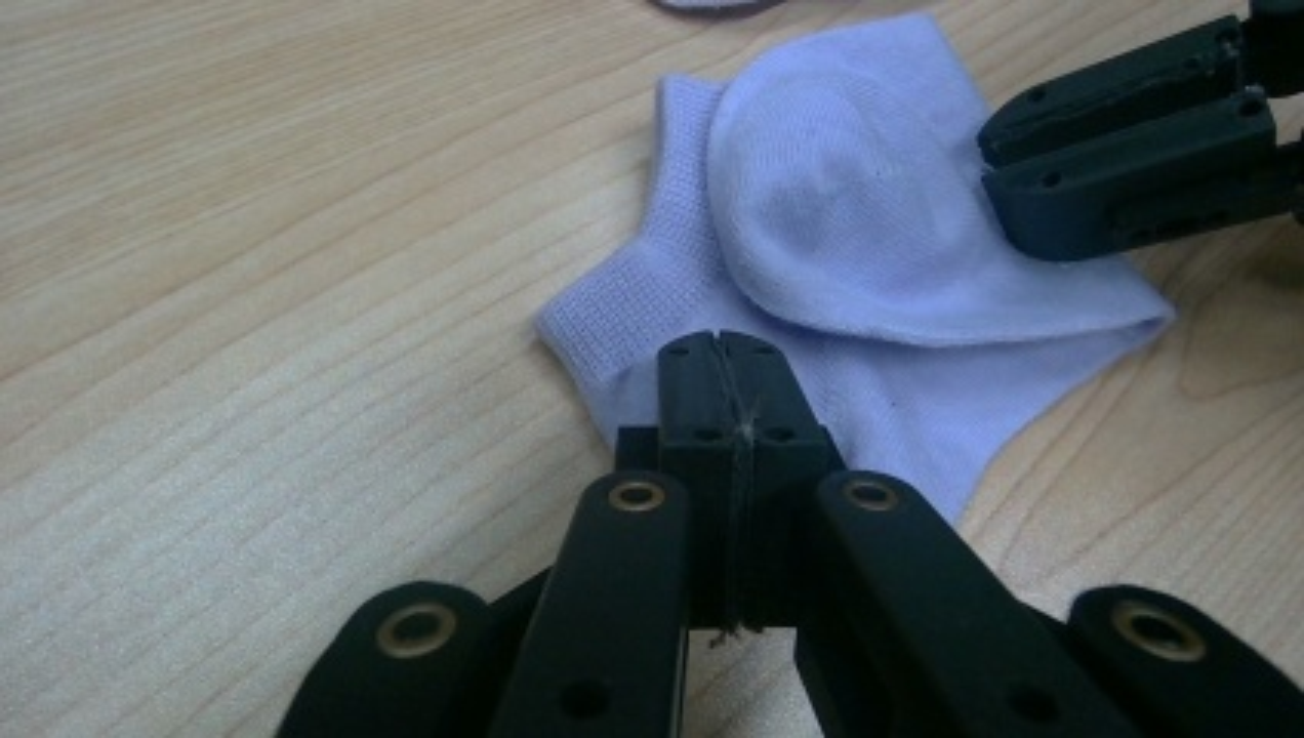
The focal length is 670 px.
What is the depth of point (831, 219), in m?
0.11
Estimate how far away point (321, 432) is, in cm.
10.7
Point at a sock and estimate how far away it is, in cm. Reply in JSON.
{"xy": [816, 244], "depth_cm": 10.7}
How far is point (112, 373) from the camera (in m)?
0.11
